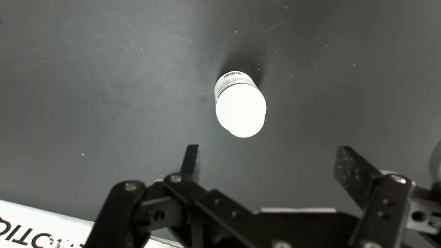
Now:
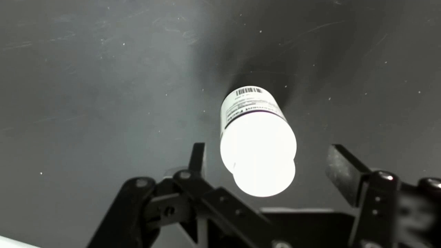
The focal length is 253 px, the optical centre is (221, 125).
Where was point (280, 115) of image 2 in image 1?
[253, 85]
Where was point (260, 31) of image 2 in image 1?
[236, 31]
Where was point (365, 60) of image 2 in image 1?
[312, 45]
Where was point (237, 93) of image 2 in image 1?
[224, 76]
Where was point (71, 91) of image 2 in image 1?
[104, 87]
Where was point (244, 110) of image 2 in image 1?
[229, 84]
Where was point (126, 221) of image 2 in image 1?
on the gripper
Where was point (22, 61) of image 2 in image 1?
[69, 68]
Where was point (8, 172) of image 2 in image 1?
[58, 155]
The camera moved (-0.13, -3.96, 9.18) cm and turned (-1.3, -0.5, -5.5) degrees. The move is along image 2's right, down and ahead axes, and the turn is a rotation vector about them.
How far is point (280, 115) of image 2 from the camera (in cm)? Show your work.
In image 1: (253, 85)
Lens distortion: small
With the camera's turn undone = (253, 85) rotated by (1.3, 0.5, 5.5) degrees = (259, 82)
Shift in y = 82 - 115 = -33 px
Pixels from centre = 82 - 125 = -43 px
Depth = (focal length * move down - pixels from centre * move ahead) / shift = (253 * (-3.96) - (-43) * 9.18) / (-33) = (-1001.88 - (-394.74)) / (-33) = -607.14 / (-33) = 18.4 cm
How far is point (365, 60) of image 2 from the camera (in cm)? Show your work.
In image 1: (312, 45)
Lens distortion: small
With the camera's turn undone = (312, 45) rotated by (1.3, 0.5, 5.5) degrees = (323, 48)
Shift in x = 323 - 365 = -42 px
Pixels from centre = 323 - 221 = 102 px
Depth = (focal length * move right - pixels from centre * move ahead) / shift = (253 * (-0.13) - 102 * 9.18) / (-42) = (-32.89 - 936.36) / (-42) = -969.25 / (-42) = 23.1 cm
